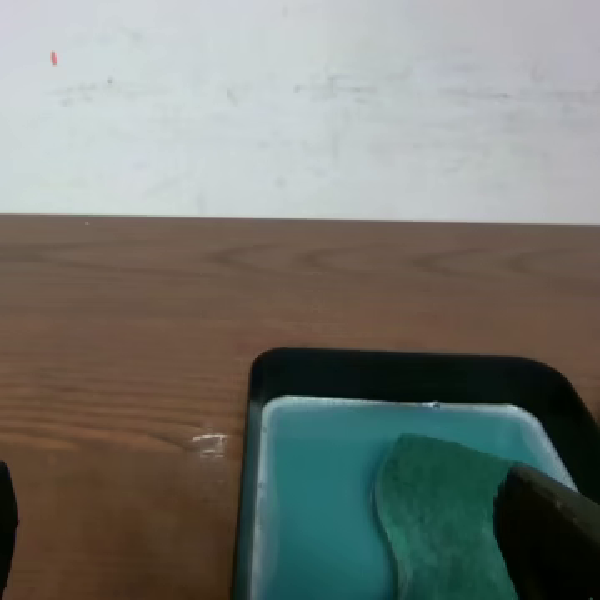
1. In which lateral direction, left or right, does the green sponge sit relative to the gripper?
Right.
2. How far is the green sponge in front of your fingers, counting only the gripper's forward direction?
About 128 mm.
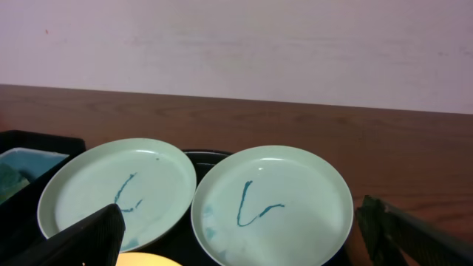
3. In which lateral direction, left or right, does the green sponge sit relative to the gripper?
Left.
4. How far is the green sponge in front of your fingers, counting only the gripper's forward direction?
About 196 mm.
